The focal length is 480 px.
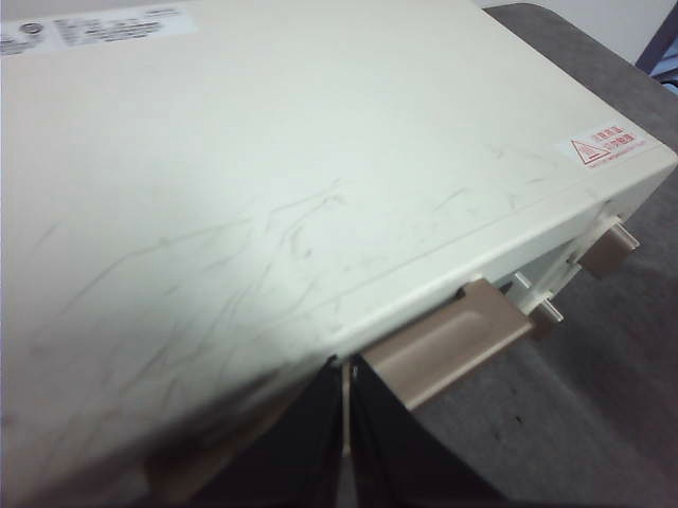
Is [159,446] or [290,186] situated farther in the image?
[290,186]

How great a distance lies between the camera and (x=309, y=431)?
83 millimetres

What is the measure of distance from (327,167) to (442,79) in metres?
0.10

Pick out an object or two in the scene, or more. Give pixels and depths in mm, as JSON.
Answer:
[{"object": "handle", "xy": [449, 349], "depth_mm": 169}]

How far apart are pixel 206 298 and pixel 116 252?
1.30 inches

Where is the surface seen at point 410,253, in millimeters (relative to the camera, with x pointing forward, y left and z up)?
(173, -23, 0)

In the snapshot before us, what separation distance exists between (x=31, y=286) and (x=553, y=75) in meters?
0.27

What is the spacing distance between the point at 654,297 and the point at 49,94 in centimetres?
51.5

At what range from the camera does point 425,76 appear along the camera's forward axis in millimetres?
250

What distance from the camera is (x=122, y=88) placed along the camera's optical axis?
203 millimetres

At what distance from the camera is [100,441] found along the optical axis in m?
0.12

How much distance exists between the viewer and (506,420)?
1.189 feet

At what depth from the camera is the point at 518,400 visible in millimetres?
375

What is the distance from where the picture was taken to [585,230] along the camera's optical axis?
241 mm

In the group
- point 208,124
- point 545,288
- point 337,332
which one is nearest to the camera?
point 337,332

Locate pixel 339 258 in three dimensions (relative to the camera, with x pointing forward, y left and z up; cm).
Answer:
(16.5, 0.3, -0.1)

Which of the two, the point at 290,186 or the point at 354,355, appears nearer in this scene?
the point at 354,355

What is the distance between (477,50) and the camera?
0.28 meters
